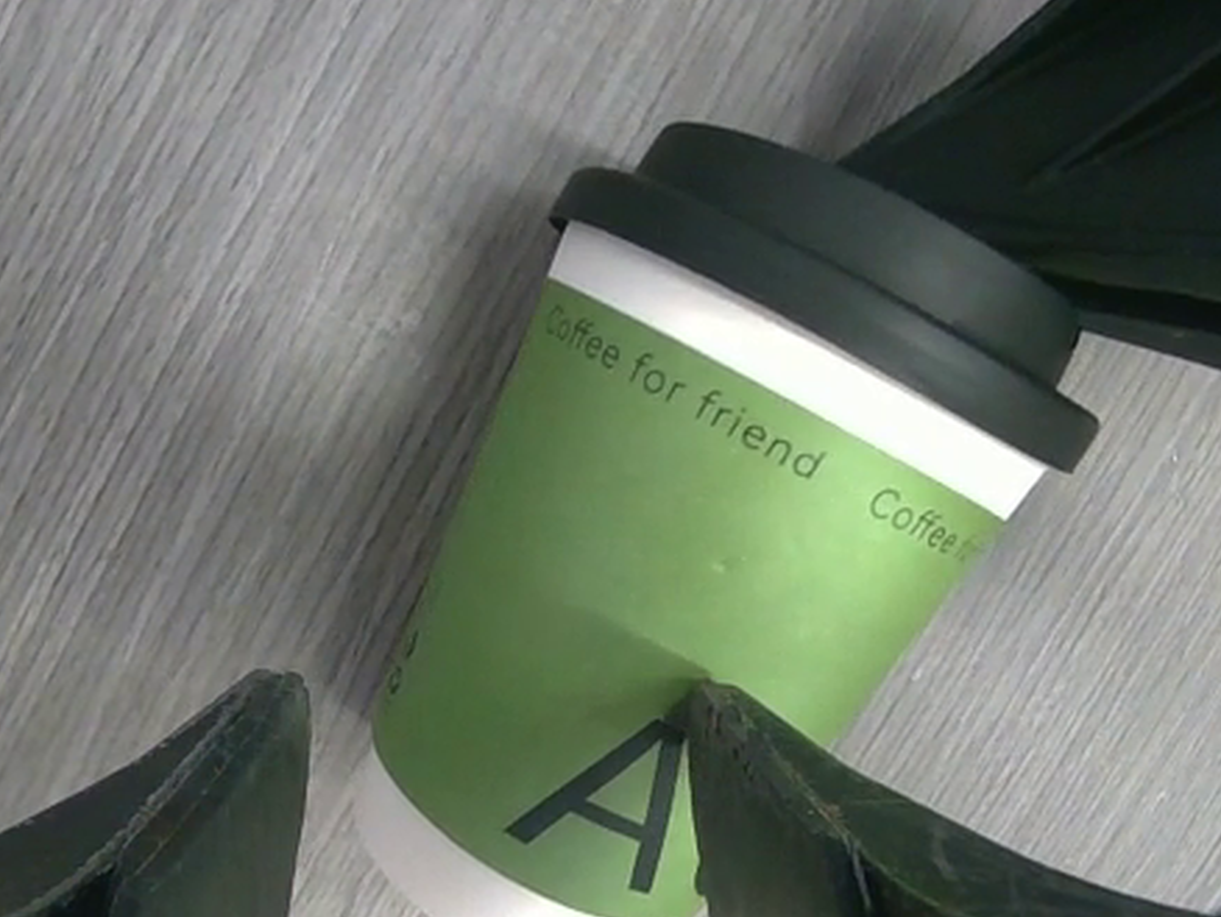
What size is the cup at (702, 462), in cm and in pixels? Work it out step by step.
True size ≈ 12.2 cm
Edge pixels: (372, 853), (916, 210)
Size in the image = √((916 - 372)² + (853 - 210)²) = 842 px
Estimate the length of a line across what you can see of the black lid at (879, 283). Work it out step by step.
True size ≈ 6.5 cm
Edge pixels: (640, 165), (1060, 373)
Size in the image = √((1060 - 640)² + (373 - 165)²) = 469 px
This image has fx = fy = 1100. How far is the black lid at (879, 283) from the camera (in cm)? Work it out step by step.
Distance = focal length × true size / size in the image = 1100 × 6.5 / 469 = 15.2 cm
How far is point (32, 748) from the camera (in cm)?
19.9
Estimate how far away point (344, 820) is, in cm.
22.0
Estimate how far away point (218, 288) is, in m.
0.189
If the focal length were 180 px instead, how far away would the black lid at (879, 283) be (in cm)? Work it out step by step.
Distance = focal length × true size / size in the image = 180 × 6.5 / 469 = 2.5 cm
